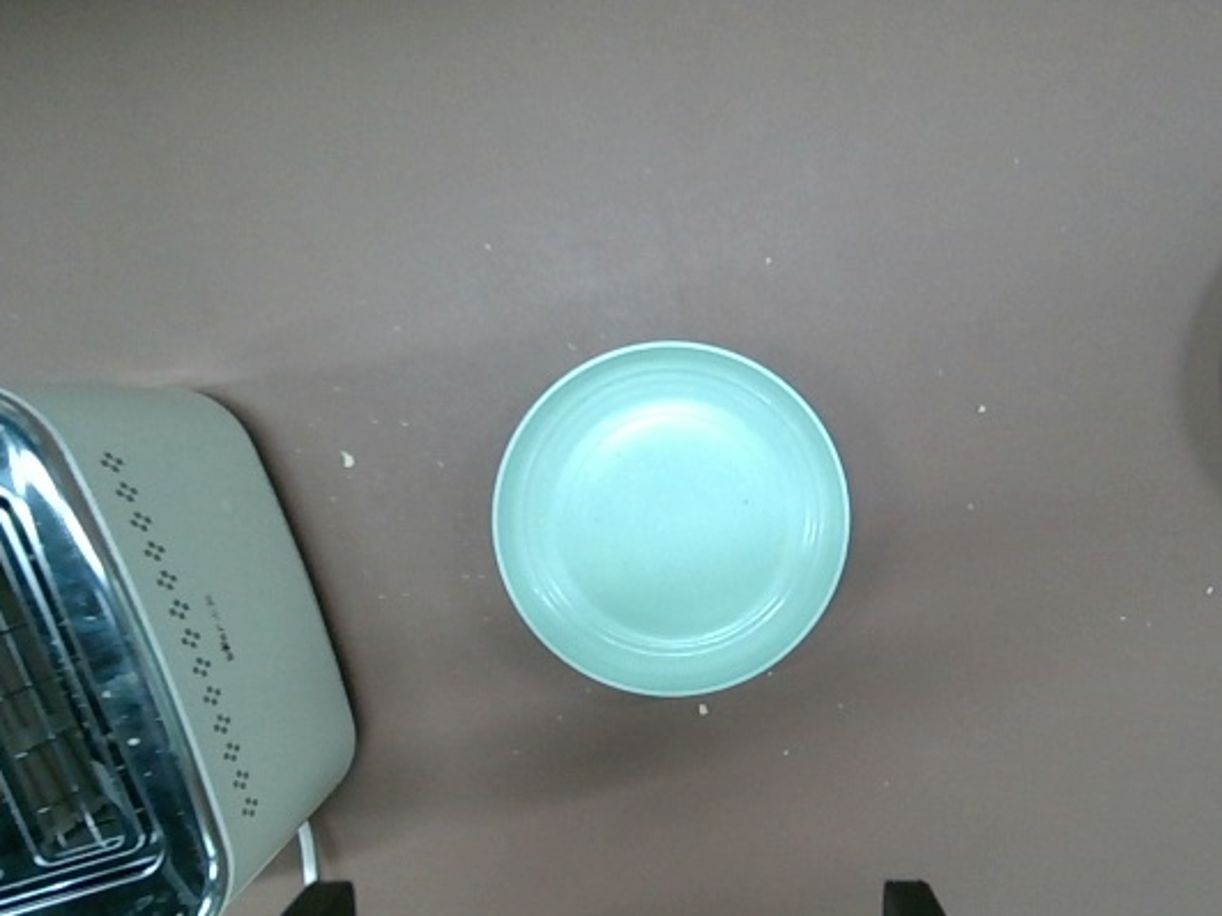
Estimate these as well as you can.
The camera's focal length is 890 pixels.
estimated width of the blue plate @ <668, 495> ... 198 mm
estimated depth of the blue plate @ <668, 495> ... 510 mm
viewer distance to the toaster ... 348 mm
